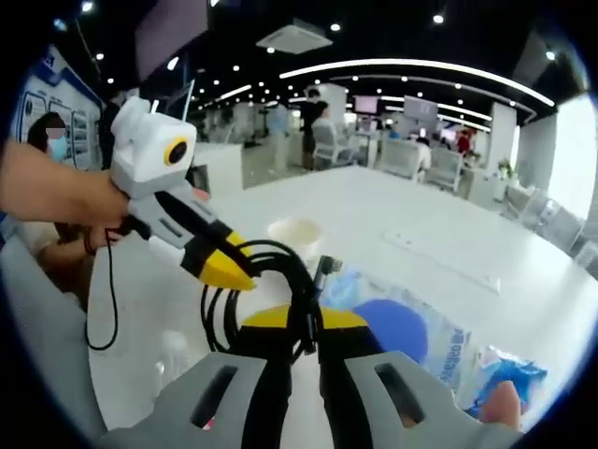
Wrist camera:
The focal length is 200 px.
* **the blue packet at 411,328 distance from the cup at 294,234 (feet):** 0.7
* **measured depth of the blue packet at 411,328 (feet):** 0.6
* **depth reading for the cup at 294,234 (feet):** 0.9
